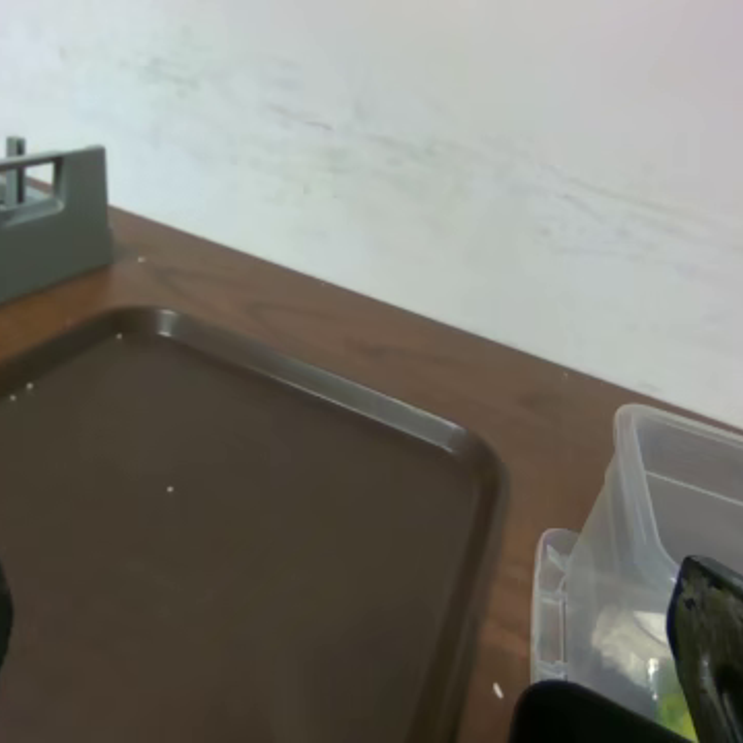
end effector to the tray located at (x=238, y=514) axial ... 21.2cm.
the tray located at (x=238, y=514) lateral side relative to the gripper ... Left.
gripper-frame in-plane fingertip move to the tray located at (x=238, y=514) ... Left: 4.9cm / down: 14.2cm.
